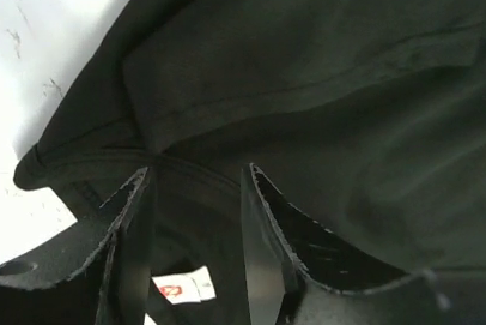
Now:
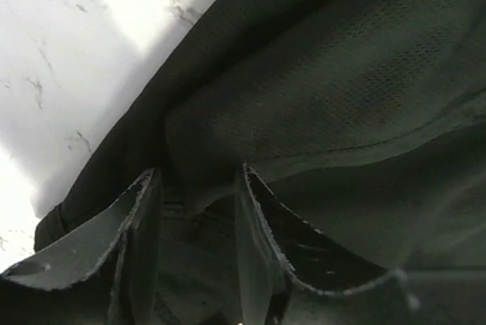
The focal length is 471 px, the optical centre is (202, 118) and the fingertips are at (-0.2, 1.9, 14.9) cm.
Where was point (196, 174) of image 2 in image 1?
[154, 117]
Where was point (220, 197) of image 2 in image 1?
[178, 140]
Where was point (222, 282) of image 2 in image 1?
[186, 228]
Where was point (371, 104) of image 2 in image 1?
[295, 48]
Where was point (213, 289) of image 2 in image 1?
[179, 235]
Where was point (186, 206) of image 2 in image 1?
[147, 150]
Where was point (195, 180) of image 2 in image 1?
[154, 123]
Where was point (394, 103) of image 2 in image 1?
[314, 45]
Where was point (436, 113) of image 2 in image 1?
[355, 56]
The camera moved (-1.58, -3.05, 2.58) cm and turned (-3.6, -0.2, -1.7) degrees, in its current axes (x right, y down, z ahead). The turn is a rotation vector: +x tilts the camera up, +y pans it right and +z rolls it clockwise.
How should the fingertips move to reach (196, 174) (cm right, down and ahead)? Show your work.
Same point in image 1: (154, 117)
Lens distortion: small
Without the rotation = (154, 117) rotated by (3.6, 0.2, 1.7) degrees = (156, 86)
Parallax in y = 86 - 174 = -88 px
Pixels from centre = 86 - 118 = -32 px
Depth = (focal length * move down - pixels from centre * move ahead) / parallax = (471 * (-3.05) - (-32) * 2.58) / (-88) = (-1436.55 - (-82.56)) / (-88) = -1353.99 / (-88) = 15.4 cm
Right of the camera = (x - centre x) * depth / focal length = (196 - 202) * 15.4 / 471 = -0.2 cm
Down from the camera = (y - centre y) * depth / focal length = (174 - 118) * 15.4 / 471 = 1.8 cm
From the fingertips = (right, down, depth) - fingertips = (-0.2, 1.8, 15.4) - (-0.2, 1.9, 14.9) = (0.0, -0.1, 0.5) cm
Between the fingers? yes
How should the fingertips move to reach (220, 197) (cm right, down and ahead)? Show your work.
Same point in image 1: (178, 140)
Lens distortion: small
Without the rotation = (178, 140) rotated by (3.6, 0.2, 1.7) degrees = (179, 110)
Parallax in y = 110 - 197 = -87 px
Pixels from centre = 110 - 118 = -8 px
Depth = (focal length * move down - pixels from centre * move ahead) / parallax = (471 * (-3.05) - (-8) * 2.58) / (-87) = (-1436.55 - (-20.64)) / (-87) = -1415.91 / (-87) = 16.3 cm
Right of the camera = (x - centre x) * depth / focal length = (220 - 202) * 16.3 / 471 = 0.6 cm
Down from the camera = (y - centre y) * depth / focal length = (197 - 118) * 16.3 / 471 = 2.7 cm
From the fingertips = (right, down, depth) - fingertips = (0.6, 2.7, 16.3) - (-0.2, 1.9, 14.9) = (0.8, 0.8, 1.4) cm
Between the fingers? maybe
